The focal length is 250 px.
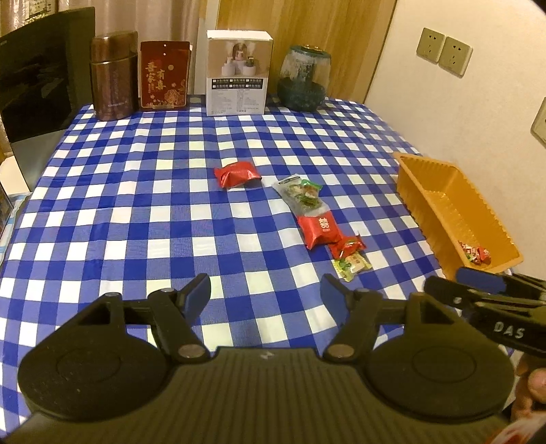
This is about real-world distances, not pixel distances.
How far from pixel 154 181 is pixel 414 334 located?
377 mm

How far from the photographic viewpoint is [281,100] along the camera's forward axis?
24.05 inches

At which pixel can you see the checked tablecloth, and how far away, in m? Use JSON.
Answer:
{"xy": [136, 205], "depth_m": 0.319}

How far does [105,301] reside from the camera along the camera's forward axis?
78mm

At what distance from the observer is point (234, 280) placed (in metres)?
0.273

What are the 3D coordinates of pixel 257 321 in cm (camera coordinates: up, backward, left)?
(-10.7, -24.3, 0.8)

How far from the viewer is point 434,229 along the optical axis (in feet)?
1.074

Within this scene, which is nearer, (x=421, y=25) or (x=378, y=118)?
(x=421, y=25)

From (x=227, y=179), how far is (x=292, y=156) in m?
0.150

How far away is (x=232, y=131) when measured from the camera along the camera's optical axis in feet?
1.609

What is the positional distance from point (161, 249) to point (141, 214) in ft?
0.217

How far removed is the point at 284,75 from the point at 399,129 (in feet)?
1.206

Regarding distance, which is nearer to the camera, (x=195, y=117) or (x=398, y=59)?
(x=195, y=117)

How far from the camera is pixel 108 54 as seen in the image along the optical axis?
0.365 meters

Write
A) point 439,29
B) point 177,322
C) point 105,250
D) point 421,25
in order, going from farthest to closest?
1. point 421,25
2. point 439,29
3. point 105,250
4. point 177,322

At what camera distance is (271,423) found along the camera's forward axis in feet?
0.123

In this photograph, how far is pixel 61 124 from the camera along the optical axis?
2.221ft

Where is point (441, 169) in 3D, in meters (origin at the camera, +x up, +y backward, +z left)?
(0.097, -0.436, -0.368)
